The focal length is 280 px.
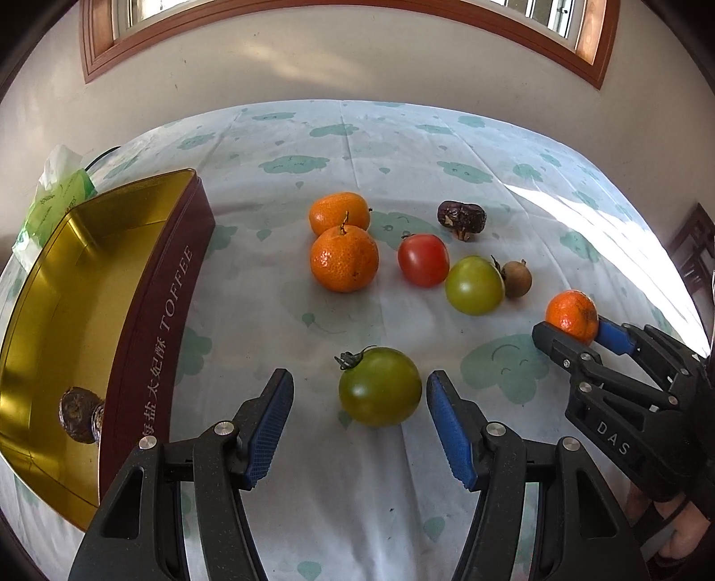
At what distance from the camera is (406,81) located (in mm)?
505

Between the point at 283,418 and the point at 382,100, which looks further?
the point at 382,100

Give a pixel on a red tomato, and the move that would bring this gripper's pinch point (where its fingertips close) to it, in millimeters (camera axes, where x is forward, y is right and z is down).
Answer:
[422, 259], offset (26, 38, -60)

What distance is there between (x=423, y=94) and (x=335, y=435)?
29.08 inches

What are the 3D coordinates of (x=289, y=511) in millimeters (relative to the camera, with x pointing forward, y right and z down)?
(98, -32, 97)

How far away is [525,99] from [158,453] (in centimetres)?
92.6

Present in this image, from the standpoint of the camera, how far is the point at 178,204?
0.451ft

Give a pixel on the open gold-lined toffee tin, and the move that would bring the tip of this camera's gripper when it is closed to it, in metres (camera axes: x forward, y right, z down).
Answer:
(148, 322), offset (-0.024, -0.104, -0.025)

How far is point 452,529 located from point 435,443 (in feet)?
0.161

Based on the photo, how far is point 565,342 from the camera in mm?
127

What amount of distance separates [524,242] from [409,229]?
111 millimetres

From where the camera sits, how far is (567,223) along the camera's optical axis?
0.796 ft

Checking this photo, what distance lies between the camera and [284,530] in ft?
0.302

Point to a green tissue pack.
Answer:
[58, 196]

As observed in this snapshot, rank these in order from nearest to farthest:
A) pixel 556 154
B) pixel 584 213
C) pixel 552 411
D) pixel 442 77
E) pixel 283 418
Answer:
pixel 283 418 < pixel 552 411 < pixel 584 213 < pixel 556 154 < pixel 442 77

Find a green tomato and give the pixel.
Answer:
(380, 386)

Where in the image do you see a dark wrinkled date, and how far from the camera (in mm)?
(461, 218), 184 mm

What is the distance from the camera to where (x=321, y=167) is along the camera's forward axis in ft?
0.813

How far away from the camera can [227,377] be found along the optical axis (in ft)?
0.434

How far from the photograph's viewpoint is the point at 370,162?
0.259 m

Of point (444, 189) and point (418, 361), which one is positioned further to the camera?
point (444, 189)

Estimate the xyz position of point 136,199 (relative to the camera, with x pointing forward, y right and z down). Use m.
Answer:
(0.166, -0.190, -0.088)

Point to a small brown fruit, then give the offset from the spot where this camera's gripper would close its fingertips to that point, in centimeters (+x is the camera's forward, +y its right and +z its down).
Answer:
(517,279), offset (3.0, 10.6, -5.0)
